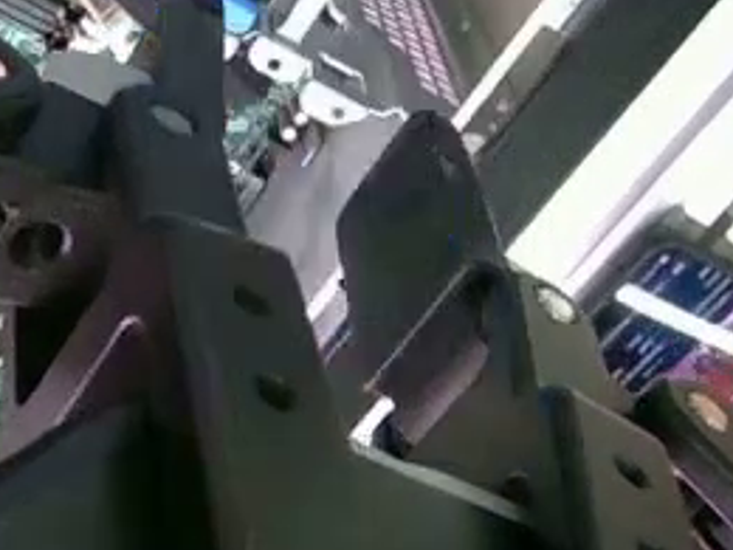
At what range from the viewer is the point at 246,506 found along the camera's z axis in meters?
0.071

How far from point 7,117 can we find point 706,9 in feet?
0.531

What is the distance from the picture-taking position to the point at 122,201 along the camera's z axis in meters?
0.104

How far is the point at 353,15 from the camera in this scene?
0.921 ft

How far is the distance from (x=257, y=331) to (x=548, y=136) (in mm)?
161

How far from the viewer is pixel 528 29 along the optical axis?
0.230 metres

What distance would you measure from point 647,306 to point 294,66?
10.77 inches

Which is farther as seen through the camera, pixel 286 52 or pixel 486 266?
pixel 286 52

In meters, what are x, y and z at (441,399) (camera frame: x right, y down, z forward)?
(0.008, 0.014, 0.129)

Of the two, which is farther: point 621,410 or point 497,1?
point 497,1

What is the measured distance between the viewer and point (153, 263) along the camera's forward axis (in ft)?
0.300

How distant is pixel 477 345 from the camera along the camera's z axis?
0.422ft

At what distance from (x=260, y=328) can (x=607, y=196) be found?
1.267 ft

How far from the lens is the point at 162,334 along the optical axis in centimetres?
8.6

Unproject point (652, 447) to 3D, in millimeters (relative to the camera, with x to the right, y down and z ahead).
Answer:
(25, 15, 106)

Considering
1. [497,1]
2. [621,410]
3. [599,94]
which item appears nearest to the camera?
[621,410]

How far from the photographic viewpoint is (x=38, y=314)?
11.1 cm

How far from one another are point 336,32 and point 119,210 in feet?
0.551

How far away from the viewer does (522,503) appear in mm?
100

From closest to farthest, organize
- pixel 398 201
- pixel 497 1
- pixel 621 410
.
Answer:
pixel 621 410
pixel 398 201
pixel 497 1

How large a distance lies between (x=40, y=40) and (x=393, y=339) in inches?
10.56

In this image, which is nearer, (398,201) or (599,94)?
(398,201)

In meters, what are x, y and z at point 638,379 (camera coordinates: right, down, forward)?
(0.113, 0.043, 0.495)
